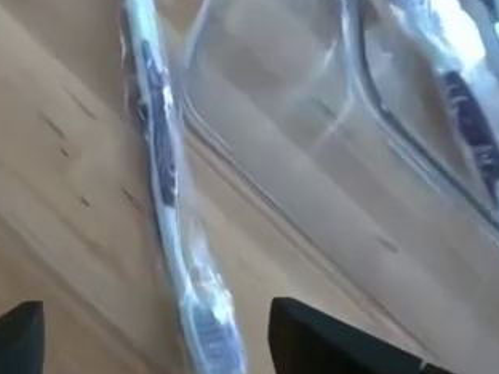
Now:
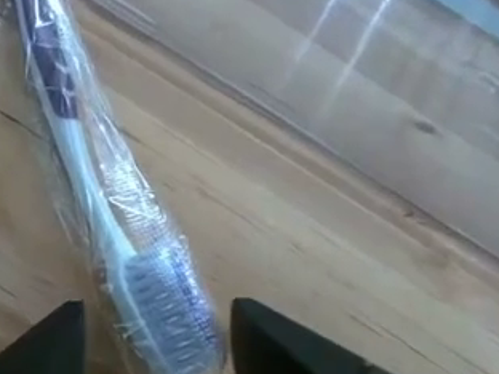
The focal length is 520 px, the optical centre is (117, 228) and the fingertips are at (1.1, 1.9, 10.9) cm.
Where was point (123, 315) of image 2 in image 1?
[189, 341]
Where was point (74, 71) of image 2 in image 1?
[179, 178]
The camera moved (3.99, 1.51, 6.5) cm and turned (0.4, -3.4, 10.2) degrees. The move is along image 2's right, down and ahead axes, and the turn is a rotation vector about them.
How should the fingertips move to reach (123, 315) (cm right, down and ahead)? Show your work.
Match in image 1: (189, 341)
Lens distortion: small
Without the rotation = (189, 341) rotated by (-0.4, 3.4, -10.2) degrees = (240, 329)
Parallax in x = 240 − 123 = 117 px
Pixels from centre = 240 − 117 = 123 px
Depth = (focal length × move right − pixels from centre × move ahead) / parallax = (520 × 3.99 − 123 × 6.5) / 117 = (2074.8 − 799.5) / 117 = 1275.3 / 117 = 10.9 cm
Right of the camera = (x − centre x) × depth / focal length = (123 − 117) × 10.9 / 520 = 0.1 cm
Down from the camera = (y − centre y) × depth / focal length = (315 − 228) × 10.9 / 520 = 1.8 cm
Offset = (right, down, depth) − fingertips = (0.1, 1.8, 10.9) − (1.1, 1.9, 10.9) = (-1.0, -0.1, 0.0) cm
Would closing now pinch that exact spot? yes
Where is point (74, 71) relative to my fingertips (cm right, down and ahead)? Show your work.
Match in image 1: (179, 178)
Lens distortion: small
Without the rotation = (179, 178) rotated by (-0.4, 3.4, -10.2) degrees = (201, 168)
Parallax in x = 201 − 74 = 127 px
Pixels from centre = 201 − 117 = 84 px
Depth = (focal length × move right − pixels from centre × move ahead) / parallax = (520 × 3.99 − 84 × 6.5) / 127 = (2074.8 − 546) / 127 = 1528.8 / 127 = 12.0 cm
Right of the camera = (x − centre x) × depth / focal length = (74 − 117) × 12.0 / 520 = -1.0 cm
Down from the camera = (y − centre y) × depth / focal length = (71 − 228) × 12.0 / 520 = -3.6 cm
Offset = (right, down, depth) − fingertips = (-1.0, -3.6, 12.0) − (1.1, 1.9, 10.9) = (-2.1, -5.5, 1.1) cm
Would closing now pinch that exact spot? no
